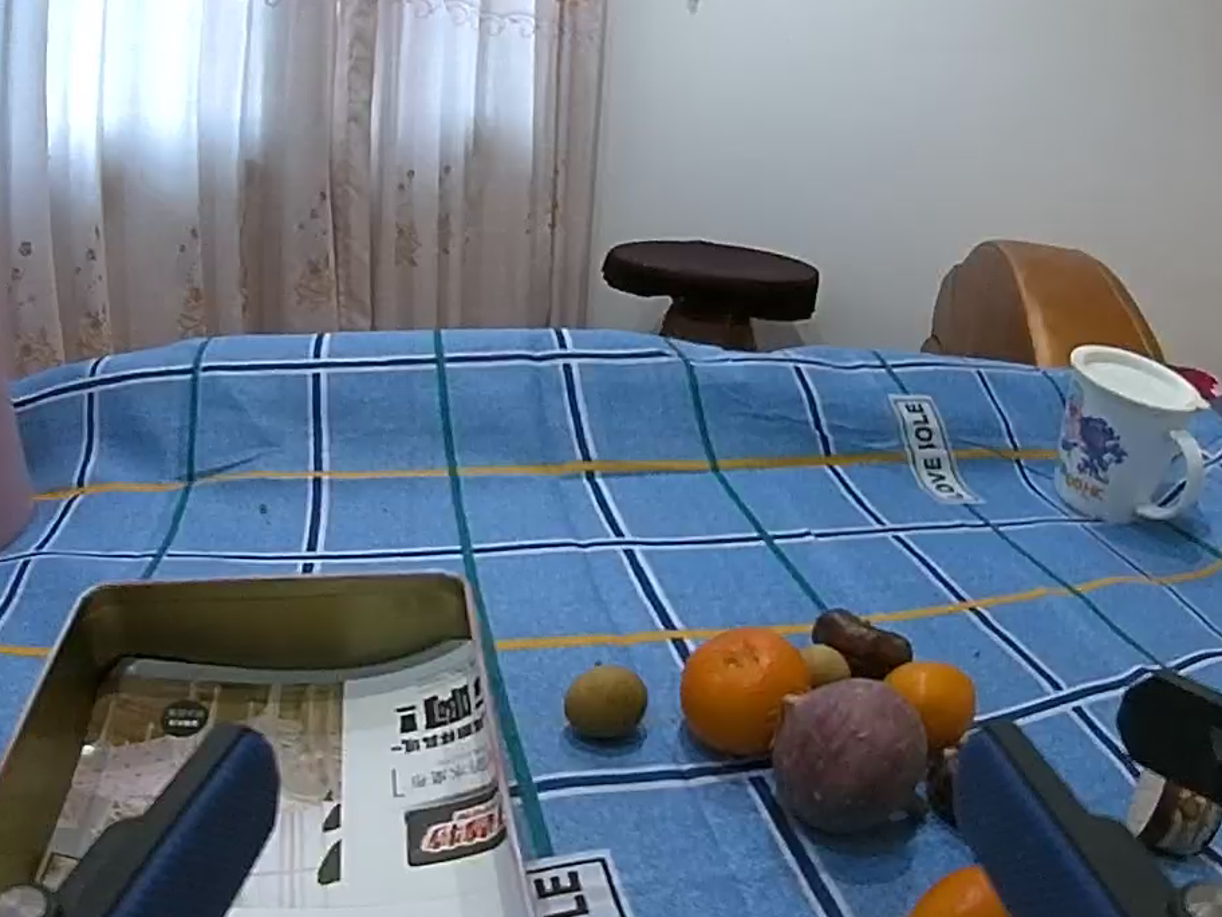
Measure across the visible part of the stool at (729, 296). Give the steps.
Physical size ≈ 58.2 cm
Opposite edges: (602, 273), (813, 311)
Size in the image = √((813 - 602)² + (311 - 273)²) = 214 px
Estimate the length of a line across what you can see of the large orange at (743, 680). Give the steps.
Physical size ≈ 4.6 cm
Opposite edges: (702, 742), (776, 633)
Size in the image = √((776 - 702)² + (742 - 633)²) = 132 px
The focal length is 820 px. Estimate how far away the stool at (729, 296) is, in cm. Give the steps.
Distance from the camera = focal length × physical size / size in the image = 820 × 58.2 / 214 = 223.0 cm
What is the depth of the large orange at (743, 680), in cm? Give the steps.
Distance from the camera = focal length × physical size / size in the image = 820 × 4.6 / 132 = 28.6 cm
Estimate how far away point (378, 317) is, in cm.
170.8
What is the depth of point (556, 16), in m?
2.080
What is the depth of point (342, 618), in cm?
29.4
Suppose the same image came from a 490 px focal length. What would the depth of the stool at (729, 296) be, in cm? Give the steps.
Distance from the camera = focal length × physical size / size in the image = 490 × 58.2 / 214 = 133.3 cm
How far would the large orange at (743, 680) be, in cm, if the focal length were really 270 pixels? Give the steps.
Distance from the camera = focal length × physical size / size in the image = 270 × 4.6 / 132 = 9.4 cm
